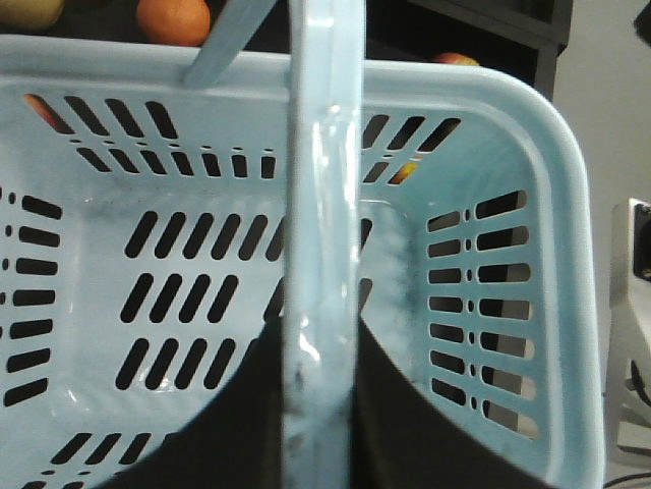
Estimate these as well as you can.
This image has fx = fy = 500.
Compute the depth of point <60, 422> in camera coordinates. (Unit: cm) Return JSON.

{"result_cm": 29.6}

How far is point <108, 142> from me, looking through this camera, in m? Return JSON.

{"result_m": 0.270}

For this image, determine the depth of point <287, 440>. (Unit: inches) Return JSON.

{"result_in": 3.0}

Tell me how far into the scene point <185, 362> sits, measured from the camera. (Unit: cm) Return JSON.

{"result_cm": 31.9}

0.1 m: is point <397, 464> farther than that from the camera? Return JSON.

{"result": false}

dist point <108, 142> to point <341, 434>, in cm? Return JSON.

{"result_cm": 23.2}

